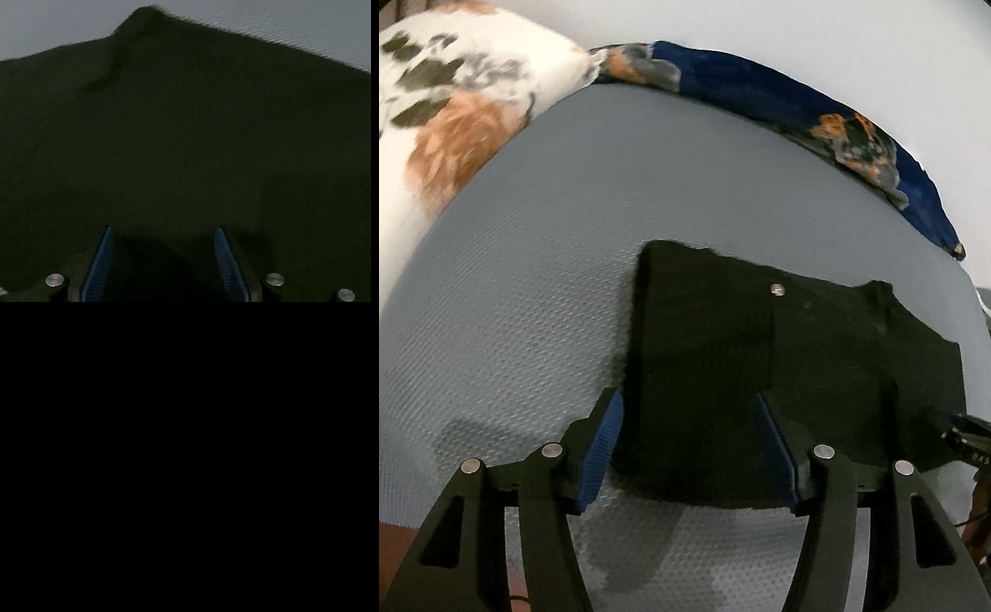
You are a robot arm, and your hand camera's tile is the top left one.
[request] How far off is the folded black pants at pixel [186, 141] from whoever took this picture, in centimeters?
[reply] 15.2 cm
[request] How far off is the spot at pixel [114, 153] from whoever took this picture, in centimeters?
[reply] 15.5 cm
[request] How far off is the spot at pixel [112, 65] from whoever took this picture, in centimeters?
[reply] 18.5 cm
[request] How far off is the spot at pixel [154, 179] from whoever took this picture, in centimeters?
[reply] 14.5 cm
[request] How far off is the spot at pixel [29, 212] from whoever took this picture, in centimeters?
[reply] 14.6 cm
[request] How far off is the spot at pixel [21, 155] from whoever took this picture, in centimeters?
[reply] 16.7 cm
